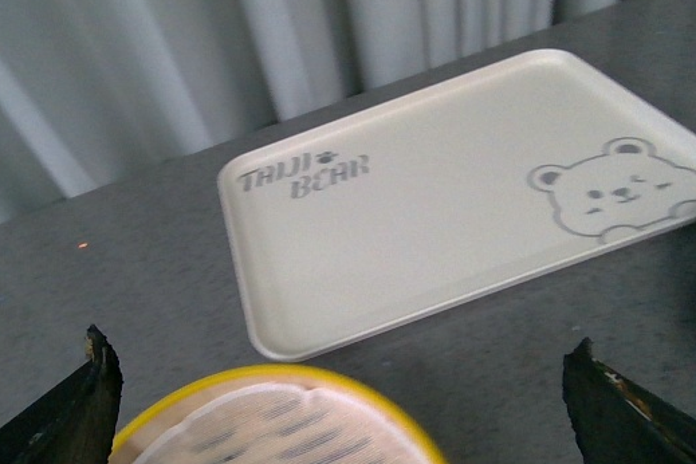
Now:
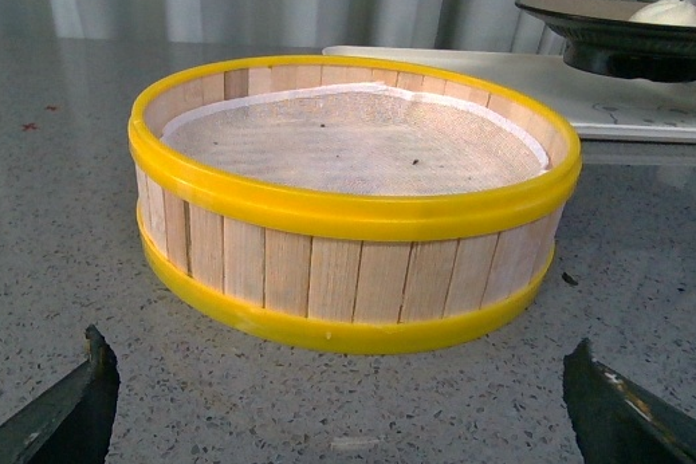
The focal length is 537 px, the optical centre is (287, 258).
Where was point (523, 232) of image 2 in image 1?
out of view
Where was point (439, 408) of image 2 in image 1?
out of view
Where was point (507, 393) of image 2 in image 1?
out of view
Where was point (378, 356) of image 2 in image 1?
out of view
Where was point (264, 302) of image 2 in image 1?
out of view
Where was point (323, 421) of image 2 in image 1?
out of view
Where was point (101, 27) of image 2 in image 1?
out of view
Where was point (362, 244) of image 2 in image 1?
out of view
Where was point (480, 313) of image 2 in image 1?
out of view
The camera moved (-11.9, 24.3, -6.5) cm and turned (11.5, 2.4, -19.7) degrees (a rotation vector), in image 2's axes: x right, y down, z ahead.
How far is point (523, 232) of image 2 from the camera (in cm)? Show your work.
Same point in image 1: out of view, so can't triangulate
Depth by eye ≈ 20.4 cm
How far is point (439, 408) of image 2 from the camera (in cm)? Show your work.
Same point in image 1: out of view, so can't triangulate
Depth by eye ≈ 19.0 cm
